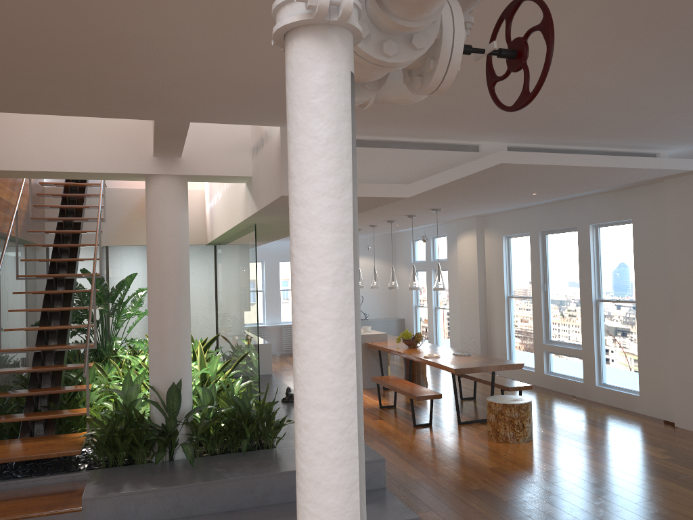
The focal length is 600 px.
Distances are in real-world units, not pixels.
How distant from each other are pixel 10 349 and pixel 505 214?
734 cm

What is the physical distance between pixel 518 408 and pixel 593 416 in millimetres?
1615

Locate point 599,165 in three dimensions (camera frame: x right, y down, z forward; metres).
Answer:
(1.94, -0.72, 4.59)

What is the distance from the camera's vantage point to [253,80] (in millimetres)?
2909

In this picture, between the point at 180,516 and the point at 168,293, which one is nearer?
the point at 180,516

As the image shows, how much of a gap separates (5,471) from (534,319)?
23.5ft

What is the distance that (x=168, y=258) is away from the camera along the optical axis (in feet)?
15.3

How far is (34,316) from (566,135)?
23.2 feet

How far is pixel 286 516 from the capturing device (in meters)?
4.01

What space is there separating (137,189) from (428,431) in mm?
5296

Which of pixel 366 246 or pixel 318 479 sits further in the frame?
pixel 366 246

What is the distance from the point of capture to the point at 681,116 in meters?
3.86

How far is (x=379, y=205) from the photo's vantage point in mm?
4502

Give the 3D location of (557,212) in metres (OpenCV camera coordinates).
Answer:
(3.01, -0.67, 8.58)

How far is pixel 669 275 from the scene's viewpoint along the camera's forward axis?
21.6 ft

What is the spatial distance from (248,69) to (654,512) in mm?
4059

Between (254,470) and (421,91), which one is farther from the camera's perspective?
(254,470)

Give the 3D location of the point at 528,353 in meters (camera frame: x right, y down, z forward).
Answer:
(2.85, 1.47, 9.43)

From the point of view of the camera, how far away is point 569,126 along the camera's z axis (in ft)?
13.3

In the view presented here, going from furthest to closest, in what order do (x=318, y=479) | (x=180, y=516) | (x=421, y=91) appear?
(x=180, y=516) → (x=421, y=91) → (x=318, y=479)

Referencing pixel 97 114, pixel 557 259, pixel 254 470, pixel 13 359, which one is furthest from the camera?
pixel 557 259

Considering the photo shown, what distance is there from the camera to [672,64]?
2857 mm

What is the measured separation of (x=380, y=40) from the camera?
1140mm
